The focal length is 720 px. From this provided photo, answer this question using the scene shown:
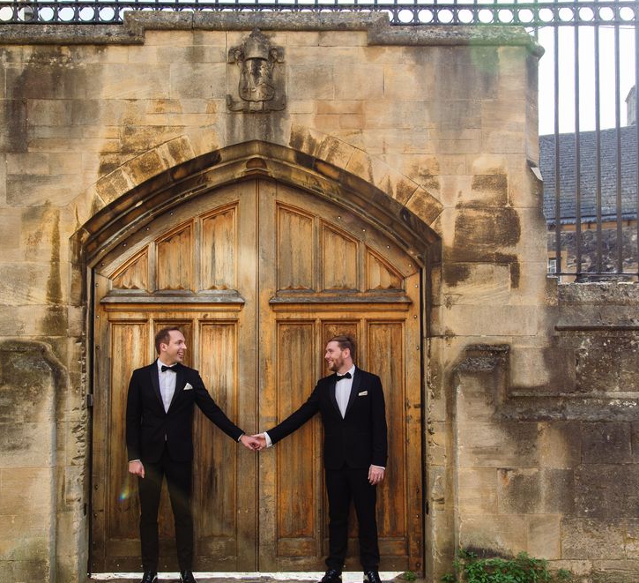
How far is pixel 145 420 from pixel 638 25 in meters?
5.13

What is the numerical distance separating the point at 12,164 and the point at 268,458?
3.09 m

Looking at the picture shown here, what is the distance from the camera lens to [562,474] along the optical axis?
5.45 metres

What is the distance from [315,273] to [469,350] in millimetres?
1408

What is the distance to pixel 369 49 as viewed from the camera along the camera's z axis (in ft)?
18.6

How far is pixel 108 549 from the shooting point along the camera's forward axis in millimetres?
5914

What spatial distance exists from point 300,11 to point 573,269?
15.7 meters

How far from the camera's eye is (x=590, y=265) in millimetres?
16945

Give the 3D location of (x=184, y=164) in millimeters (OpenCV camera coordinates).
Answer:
(-1057, -995, 5638)

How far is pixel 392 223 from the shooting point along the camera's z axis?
590 cm

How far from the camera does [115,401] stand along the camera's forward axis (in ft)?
19.4

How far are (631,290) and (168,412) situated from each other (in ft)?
12.2

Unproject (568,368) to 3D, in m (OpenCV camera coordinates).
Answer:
(1.92, 0.59, 5.54)

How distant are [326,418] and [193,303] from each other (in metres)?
1.43

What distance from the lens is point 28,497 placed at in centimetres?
543

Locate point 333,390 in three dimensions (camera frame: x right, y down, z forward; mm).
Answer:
(111, 774, 5642)

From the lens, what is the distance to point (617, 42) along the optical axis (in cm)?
596

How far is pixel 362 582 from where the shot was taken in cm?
568
